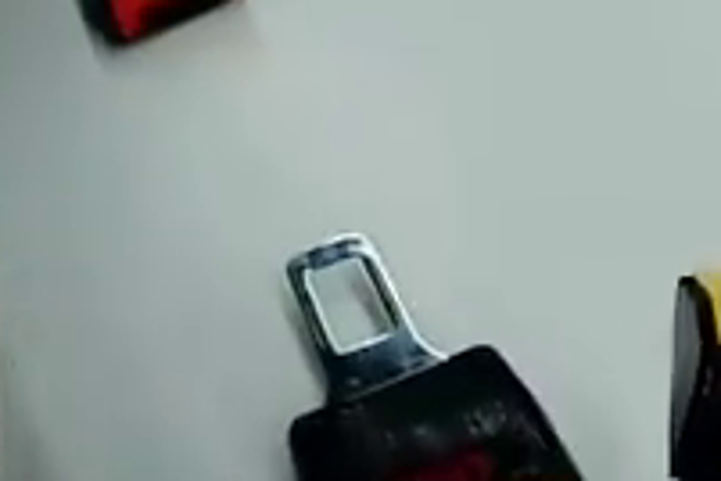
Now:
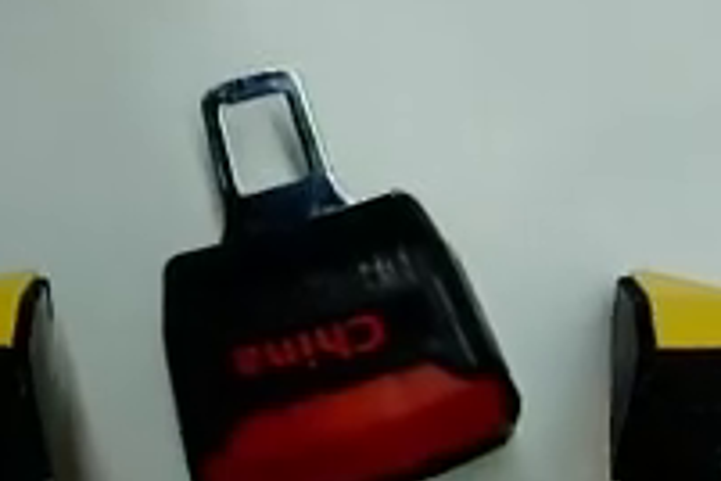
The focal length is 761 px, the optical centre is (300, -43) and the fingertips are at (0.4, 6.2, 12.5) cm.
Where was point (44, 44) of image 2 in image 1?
[109, 209]
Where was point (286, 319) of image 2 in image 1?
[404, 462]
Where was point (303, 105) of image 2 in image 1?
[379, 268]
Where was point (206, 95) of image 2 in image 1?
[288, 262]
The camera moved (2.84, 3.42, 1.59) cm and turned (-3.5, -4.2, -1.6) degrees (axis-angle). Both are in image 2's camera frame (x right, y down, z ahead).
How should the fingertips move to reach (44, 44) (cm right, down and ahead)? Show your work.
Same point in image 1: (109, 209)
Lens distortion: large, but it has little effect on this depth
Corrected for the turn = (109, 209) rotated by (3.5, 4.2, 1.6) degrees = (164, 150)
Disparity in x = 164 − 44 = 120 px
Pixels from centre = 164 − 300 = -136 px
Depth = (focal length × move right − pixels from centre × move ahead) / disparity = (761 × 2.84 − (-136) × 1.59) / 120 = (2161.24 − (-216.24)) / 120 = 2377.48 / 120 = 19.8 cm
Right of the camera ≈ -7.0 cm
Down from the camera ≈ 2.4 cm
Offset = (right, down, depth) − fingertips = (-7.0, 2.4, 19.8) − (0.4, 6.2, 12.5) = (-7.4, -3.8, 7.3) cm
Would the fingertips close on that exact spot? no
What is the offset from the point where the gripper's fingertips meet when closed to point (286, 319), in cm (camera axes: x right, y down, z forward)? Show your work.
Same point in image 1: (404, 462)
Lens distortion: too large to triangulate
Estimated depth ≈ 10.5 cm
Right of the camera ≈ -0.2 cm
Down from the camera ≈ 5.4 cm
Offset = (right, down, depth) − fingertips = (-0.2, 5.4, 10.5) − (0.4, 6.2, 12.5) = (-0.6, -0.8, -2.0) cm
Would the fingertips close on that exact spot? yes
